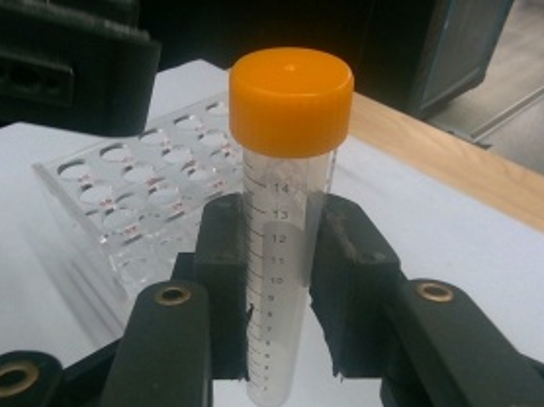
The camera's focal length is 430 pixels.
I'd like the distance from the camera to the orange cap near column 290, row 83. (in inches) Return JSON.
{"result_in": 2.4}
Quick check: width of the orange cap near column 290, row 83, in inches? Return JSON.
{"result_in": 0.7}
